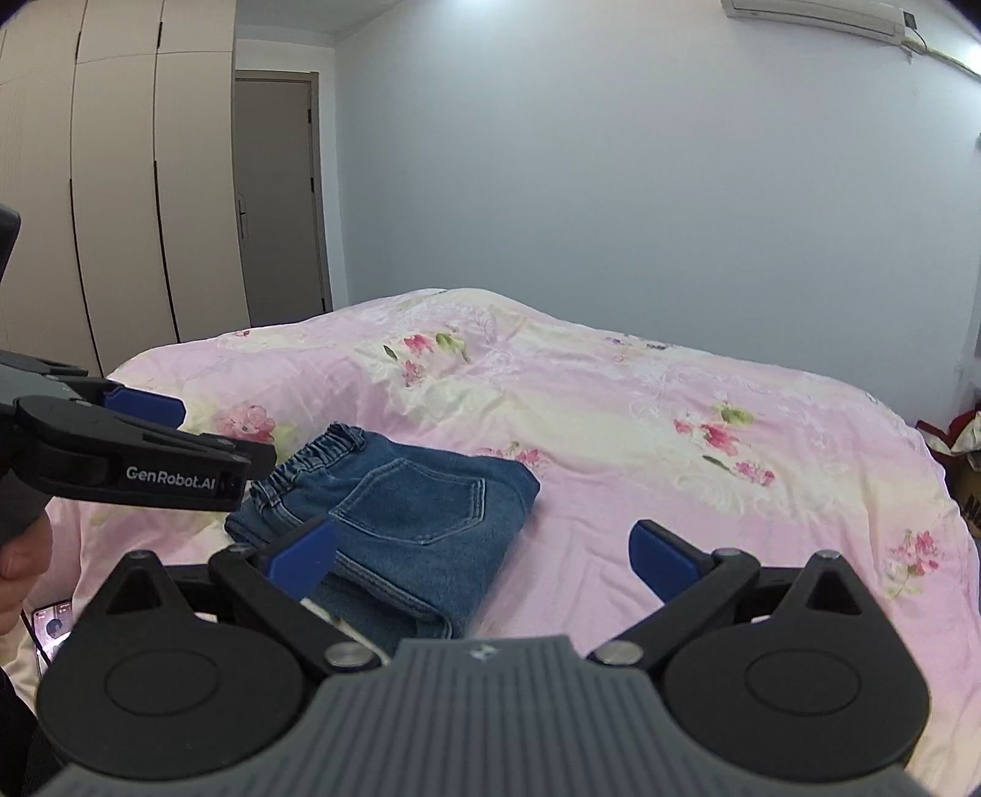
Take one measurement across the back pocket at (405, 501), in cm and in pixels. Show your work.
Physical size ≈ 14.4 cm
Endpoints: (354, 489), (481, 520)
Apparent size = √((481 - 354)² + (520 - 489)²) = 131 px
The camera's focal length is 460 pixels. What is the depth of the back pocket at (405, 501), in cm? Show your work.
Distance = focal length × physical size / apparent size = 460 × 14.4 / 131 = 50.6 cm
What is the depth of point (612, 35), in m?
1.452
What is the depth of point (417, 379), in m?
0.794
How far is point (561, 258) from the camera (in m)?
2.010
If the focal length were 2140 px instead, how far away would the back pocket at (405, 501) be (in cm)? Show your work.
Distance = focal length × physical size / apparent size = 2140 × 14.4 / 131 = 235.2 cm
